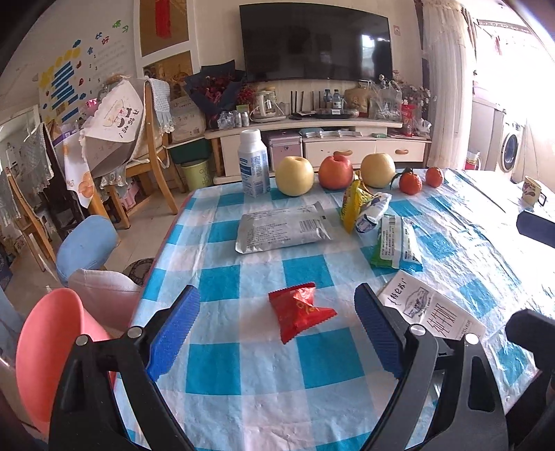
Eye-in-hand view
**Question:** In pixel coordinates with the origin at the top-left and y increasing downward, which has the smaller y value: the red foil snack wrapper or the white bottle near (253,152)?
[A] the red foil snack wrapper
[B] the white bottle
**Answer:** [B]

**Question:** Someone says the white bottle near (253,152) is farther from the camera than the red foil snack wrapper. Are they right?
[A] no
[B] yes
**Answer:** [B]

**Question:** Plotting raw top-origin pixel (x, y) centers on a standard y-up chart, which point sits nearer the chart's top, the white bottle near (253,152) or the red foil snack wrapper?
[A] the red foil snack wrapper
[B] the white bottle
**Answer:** [A]

